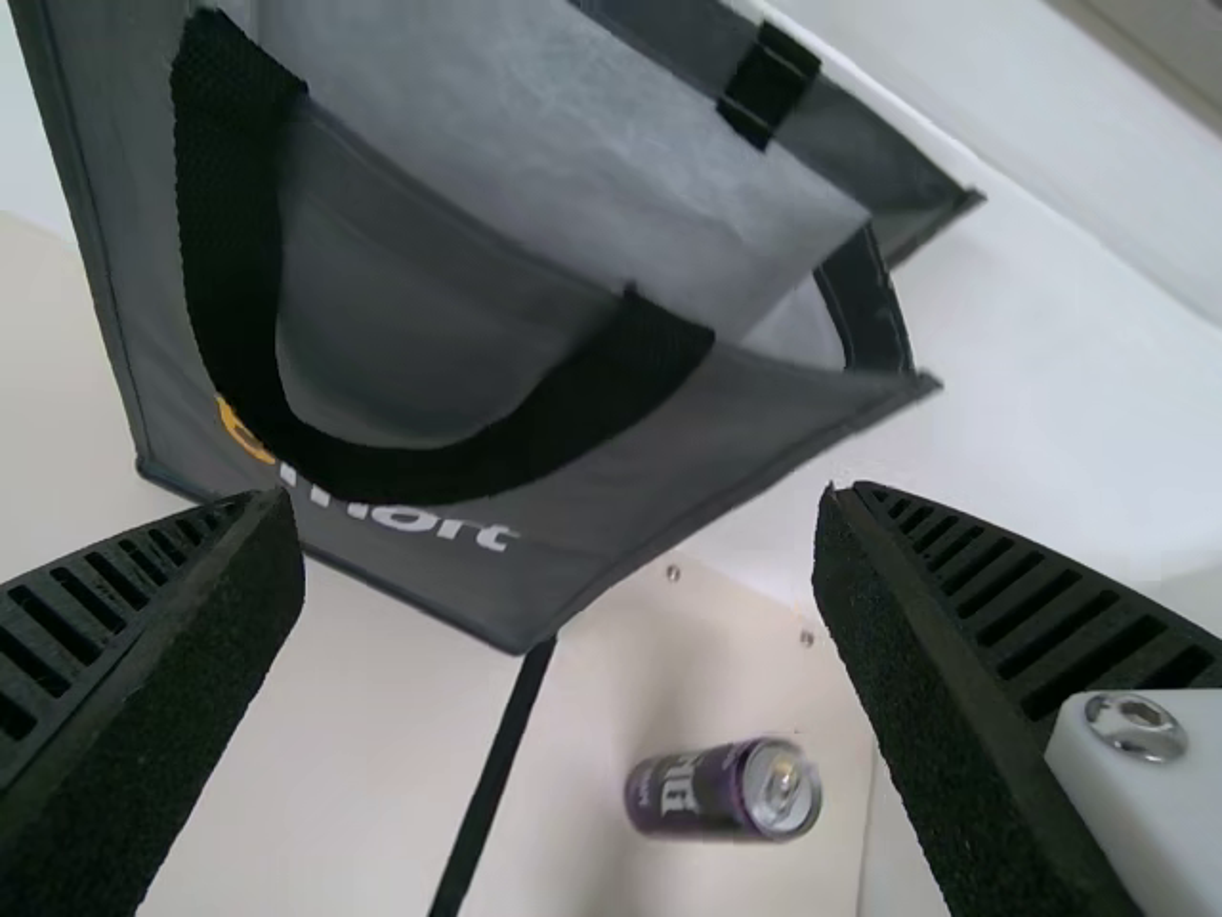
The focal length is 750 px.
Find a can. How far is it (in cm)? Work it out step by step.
Position in the image: (722, 789)
Edges: (720, 839), (724, 743)
Size in the image = sqrt((724 - 720)^2 + (839 - 743)^2) = 96 px
Physical size ≈ 5.6 cm
Distance = focal length * physical size / size in the image = 750 * 5.6 / 96 = 43.8 cm
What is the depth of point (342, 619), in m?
0.508
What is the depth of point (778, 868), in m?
0.566
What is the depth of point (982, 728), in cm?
6.7
